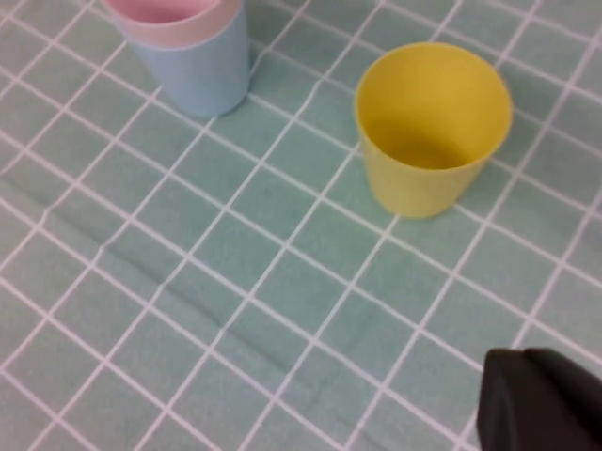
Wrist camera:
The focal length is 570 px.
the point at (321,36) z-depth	41 cm.
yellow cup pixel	(433,132)
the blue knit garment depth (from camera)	Blue knit garment not visible.
